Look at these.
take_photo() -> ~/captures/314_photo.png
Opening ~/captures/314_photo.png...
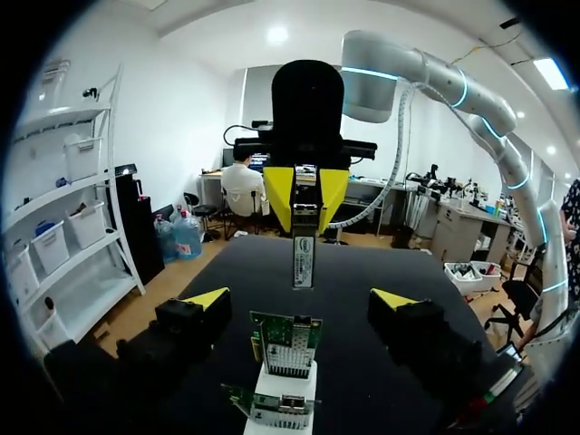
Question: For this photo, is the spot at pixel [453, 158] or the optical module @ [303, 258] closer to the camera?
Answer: The optical module @ [303, 258]

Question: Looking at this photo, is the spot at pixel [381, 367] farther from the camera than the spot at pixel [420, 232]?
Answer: Nope

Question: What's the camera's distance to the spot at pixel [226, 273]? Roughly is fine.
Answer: ~43cm

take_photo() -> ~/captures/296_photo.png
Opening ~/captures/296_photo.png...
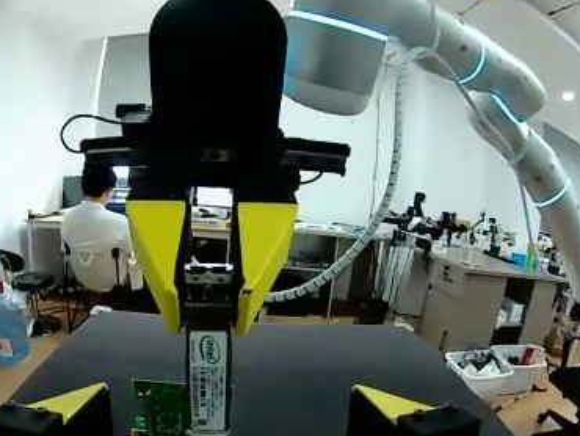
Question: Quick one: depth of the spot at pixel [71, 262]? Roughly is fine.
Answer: ~178cm

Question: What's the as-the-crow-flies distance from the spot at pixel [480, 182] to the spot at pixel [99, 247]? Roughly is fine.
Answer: ~358cm

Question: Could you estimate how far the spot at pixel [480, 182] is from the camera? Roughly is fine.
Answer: ~316cm

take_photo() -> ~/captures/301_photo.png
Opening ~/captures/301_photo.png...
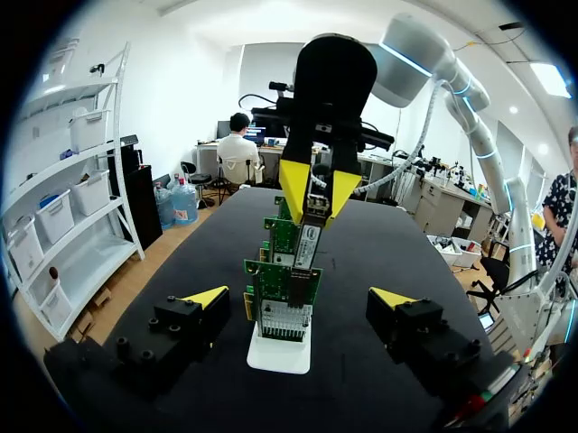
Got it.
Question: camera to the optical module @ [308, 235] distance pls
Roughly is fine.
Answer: ~14cm

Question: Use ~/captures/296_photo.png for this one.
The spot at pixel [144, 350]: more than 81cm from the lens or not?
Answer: Nope

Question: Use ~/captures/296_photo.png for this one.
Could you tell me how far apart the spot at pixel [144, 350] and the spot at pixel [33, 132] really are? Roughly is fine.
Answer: ~276cm

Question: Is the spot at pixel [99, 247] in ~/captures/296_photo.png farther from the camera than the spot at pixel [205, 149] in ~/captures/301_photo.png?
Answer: Nope

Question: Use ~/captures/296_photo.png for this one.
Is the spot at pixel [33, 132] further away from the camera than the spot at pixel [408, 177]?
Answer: Nope

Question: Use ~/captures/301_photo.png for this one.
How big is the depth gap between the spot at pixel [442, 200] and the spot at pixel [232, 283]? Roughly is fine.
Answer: ~121cm

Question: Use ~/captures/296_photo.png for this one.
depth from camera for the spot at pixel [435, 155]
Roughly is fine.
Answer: ~313cm

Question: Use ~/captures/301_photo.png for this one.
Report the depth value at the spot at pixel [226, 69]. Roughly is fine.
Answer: ~238cm

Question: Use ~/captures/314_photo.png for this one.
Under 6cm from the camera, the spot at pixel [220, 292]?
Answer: Nope

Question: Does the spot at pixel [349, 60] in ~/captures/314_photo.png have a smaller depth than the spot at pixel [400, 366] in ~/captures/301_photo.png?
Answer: Nope

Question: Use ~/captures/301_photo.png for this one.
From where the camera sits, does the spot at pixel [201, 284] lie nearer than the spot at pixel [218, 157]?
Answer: Yep

